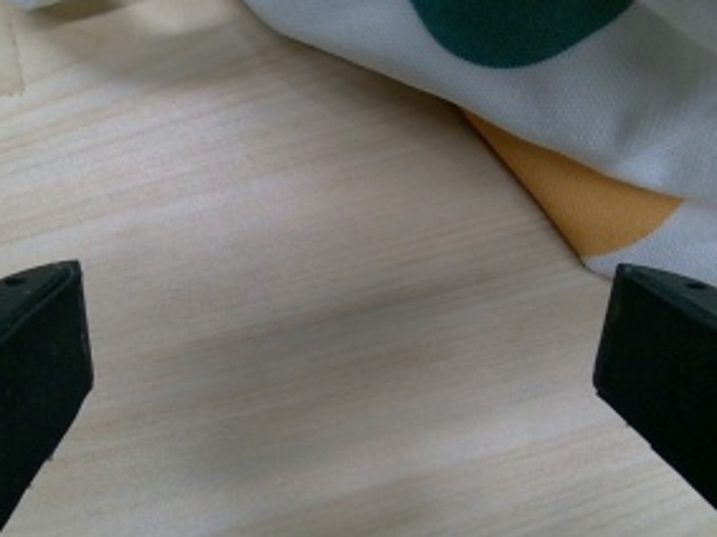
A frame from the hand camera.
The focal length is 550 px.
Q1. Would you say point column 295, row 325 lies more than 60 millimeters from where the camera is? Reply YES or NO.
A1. YES

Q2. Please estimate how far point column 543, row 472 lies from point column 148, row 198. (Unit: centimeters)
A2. 12.0 centimeters

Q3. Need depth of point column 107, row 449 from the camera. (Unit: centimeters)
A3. 12.6 centimeters

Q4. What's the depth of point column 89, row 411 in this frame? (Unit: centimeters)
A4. 12.7 centimeters

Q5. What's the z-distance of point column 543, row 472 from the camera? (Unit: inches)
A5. 5.4 inches

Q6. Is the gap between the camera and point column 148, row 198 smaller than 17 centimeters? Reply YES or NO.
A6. YES

